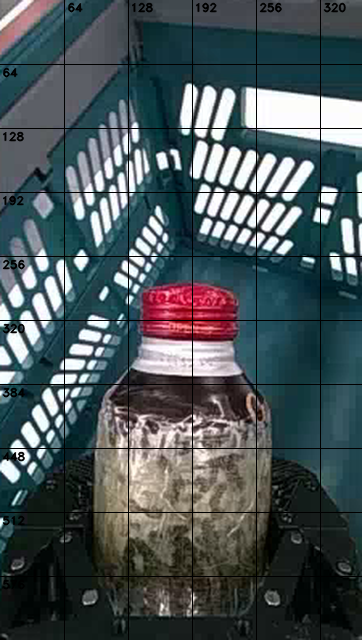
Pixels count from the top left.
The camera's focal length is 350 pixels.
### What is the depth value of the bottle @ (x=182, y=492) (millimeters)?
122 mm

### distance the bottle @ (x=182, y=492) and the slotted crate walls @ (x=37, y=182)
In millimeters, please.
171 mm

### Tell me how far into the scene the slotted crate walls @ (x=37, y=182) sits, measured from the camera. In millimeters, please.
189 mm

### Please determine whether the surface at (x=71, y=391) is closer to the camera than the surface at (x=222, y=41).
No

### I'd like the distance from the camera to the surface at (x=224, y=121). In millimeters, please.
254 mm

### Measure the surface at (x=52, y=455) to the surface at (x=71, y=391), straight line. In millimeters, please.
60 mm

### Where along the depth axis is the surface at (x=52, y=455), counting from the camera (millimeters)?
296 mm

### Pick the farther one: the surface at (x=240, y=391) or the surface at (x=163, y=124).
The surface at (x=163, y=124)

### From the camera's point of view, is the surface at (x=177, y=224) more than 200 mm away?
Yes

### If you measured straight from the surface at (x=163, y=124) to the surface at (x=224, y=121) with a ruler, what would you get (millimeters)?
52 mm

